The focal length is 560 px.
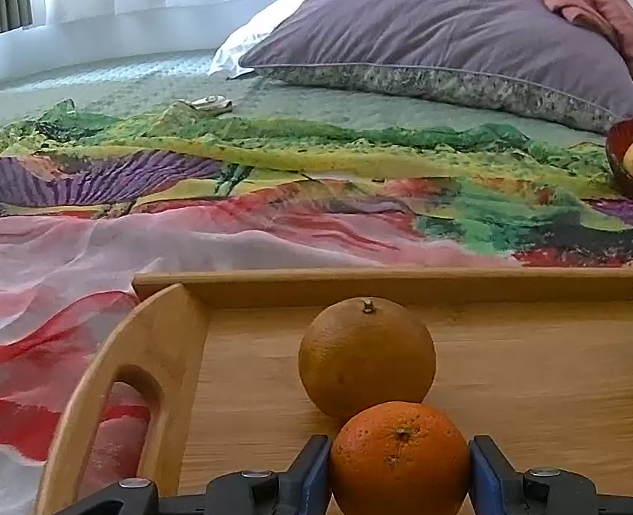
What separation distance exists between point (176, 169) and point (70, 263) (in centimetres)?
16.9

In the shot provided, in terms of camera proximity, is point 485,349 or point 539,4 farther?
point 539,4

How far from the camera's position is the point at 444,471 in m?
0.120

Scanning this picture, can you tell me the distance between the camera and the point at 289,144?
0.525 m

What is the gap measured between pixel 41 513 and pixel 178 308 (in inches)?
5.35

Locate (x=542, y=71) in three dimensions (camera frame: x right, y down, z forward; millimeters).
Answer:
(327, -287, 758)

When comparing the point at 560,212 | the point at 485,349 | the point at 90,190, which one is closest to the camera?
the point at 485,349

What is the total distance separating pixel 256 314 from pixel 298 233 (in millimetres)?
99

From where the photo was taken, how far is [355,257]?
1.069 ft

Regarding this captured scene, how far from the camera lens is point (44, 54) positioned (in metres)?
1.490

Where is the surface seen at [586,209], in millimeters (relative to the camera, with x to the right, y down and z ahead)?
(209, -41, 400)

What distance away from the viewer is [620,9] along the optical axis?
84.8 cm

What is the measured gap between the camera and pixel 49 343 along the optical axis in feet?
0.818

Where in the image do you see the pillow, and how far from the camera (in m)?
(453, 36), 0.810 m

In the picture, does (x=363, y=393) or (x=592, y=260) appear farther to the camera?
(x=592, y=260)

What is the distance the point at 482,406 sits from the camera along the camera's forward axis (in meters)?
0.217

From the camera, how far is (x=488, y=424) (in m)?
0.207

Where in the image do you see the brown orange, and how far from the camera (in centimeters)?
[367, 355], 19.3 centimeters

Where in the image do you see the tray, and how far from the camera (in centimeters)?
(273, 288), 28.1 centimeters

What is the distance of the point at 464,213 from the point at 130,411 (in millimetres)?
279
